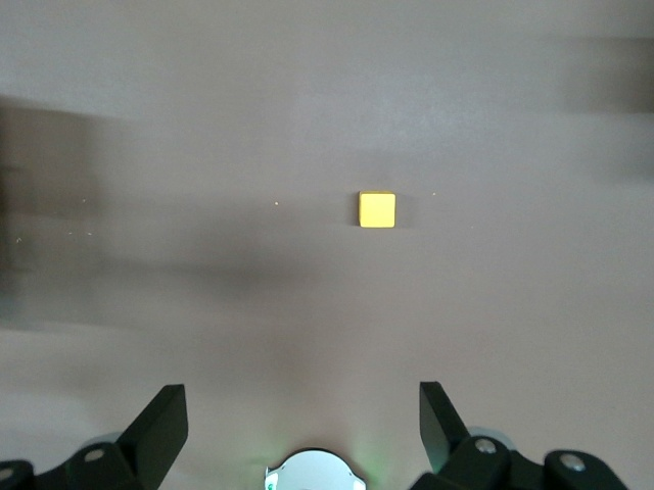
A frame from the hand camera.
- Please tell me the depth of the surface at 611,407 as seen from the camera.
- 27.2 inches
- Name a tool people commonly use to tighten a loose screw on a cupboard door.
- A screwdriver
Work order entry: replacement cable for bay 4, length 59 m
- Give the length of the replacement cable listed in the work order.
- The replacement cable is listed as 59 m long.
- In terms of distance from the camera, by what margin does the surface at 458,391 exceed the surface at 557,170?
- 3.6 inches
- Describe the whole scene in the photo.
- A small yellow block sits alone on a smooth grey surface with soft shadows and reflections. Two black gripper fingers reach in from the bottom corners, with a rounded white object between them at the bottom edge.
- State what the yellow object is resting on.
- It is resting on a smooth grey surface.
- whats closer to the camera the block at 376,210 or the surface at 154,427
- the surface at 154,427
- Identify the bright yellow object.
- A small block
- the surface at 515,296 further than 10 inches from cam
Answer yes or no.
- yes
